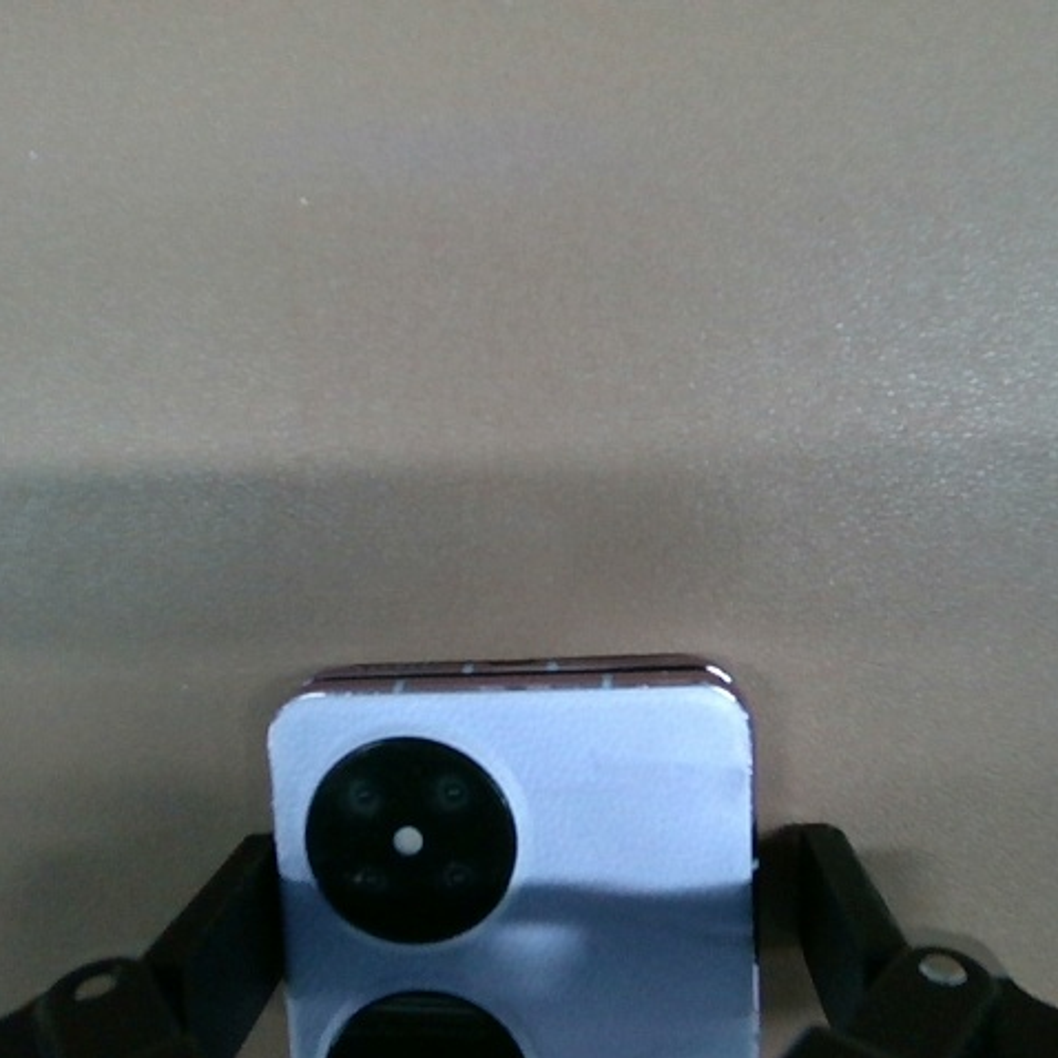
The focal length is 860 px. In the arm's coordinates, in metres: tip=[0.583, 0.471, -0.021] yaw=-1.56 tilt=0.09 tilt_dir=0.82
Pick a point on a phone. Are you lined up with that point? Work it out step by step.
Phone: at (514, 875)
Spot straight below the gripper: (546, 846)
Error right in the picture ≈ 0.000 m
Error up in the picture ≈ 0.010 m (measured in the arm's xy plane; from this camera angle, the point appears below the landing spot)
Picture right, in the arm's axes = (cos(yaw), sin(yaw)) = (cos(-1.56), sin(-1.56)) = (0.011, -1.000)
Picture up, in the arm's axes = (-sin(yaw), cos(yaw)) = (1.000, 0.011)
Move = error right × picture right + error up × picture up = 0.000 × (0.011, -1.000) + 0.010 × (1.000, 0.011) = (0.010, 0.000) m
Goal = tip + move = (0.583, 0.471) + (0.010, 0.000) = (0.593, 0.471) m
Length of the move = √(0.010² + 0.000²) = 0.010 m
Lined up (within 0.02 m)? 0.010 < 0.02, so yes
